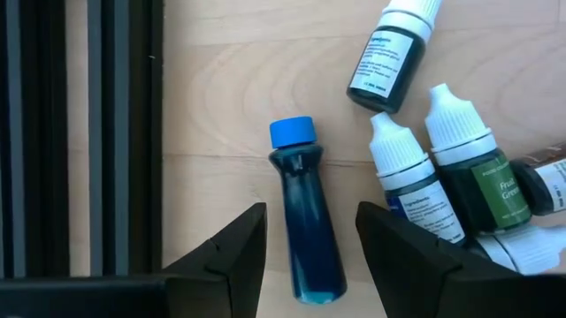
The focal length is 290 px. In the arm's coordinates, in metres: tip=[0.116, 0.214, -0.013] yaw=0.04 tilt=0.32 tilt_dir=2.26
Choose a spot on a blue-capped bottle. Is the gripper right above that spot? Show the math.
Blue-capped bottle: pixel (304, 212)
Where the gripper would land: (311, 211)
Offset right in the picture ≈ -0.001 m
Offset up in the picture ≈ 0.002 m
Picture right, in the arm's axes = (cos(yaw), sin(yaw)) = (cos(0.04), sin(0.04)) = (0.999, 0.040)
Picture up, in the arm's axes = (-sin(yaw), cos(yaw)) = (-0.040, 0.999)
Move = offset right × picture right + offset up × picture up = -0.001 × (0.999, 0.040) + 0.002 × (-0.040, 0.999) = (-0.001, 0.002) m
New position = tip + move = (0.116, 0.214) + (-0.001, 0.002) = (0.115, 0.216) m
Distance to move = √((-0.001)² + 0.002²) = 0.002 m
Lined up (within 0.02 m)? 0.002 < 0.02, so yes
